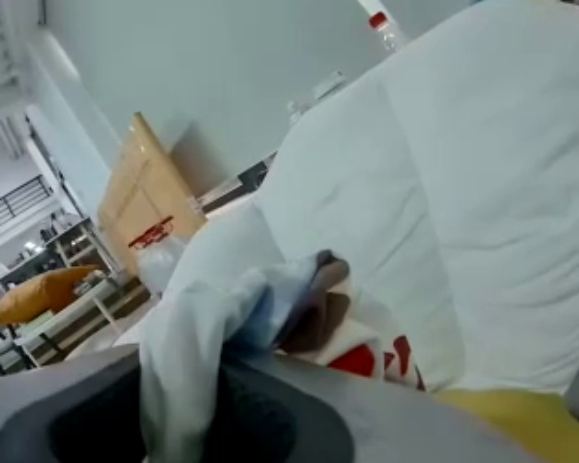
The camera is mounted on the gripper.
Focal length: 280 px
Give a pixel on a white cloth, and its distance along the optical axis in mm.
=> (199, 338), 88mm
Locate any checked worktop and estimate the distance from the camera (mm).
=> This photo doesn't show any checked worktop.
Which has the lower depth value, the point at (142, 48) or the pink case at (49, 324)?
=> I can't tell, because I don't see any pink case.
